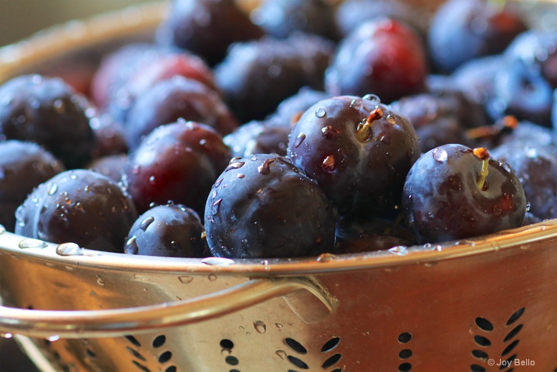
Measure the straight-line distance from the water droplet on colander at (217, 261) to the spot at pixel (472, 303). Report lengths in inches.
3.3in
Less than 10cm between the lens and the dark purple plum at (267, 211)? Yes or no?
no
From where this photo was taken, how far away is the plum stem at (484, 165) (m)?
0.253m
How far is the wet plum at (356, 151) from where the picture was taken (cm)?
26.1cm
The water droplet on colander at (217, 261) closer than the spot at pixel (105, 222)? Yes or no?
yes
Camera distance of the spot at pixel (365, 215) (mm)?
276mm
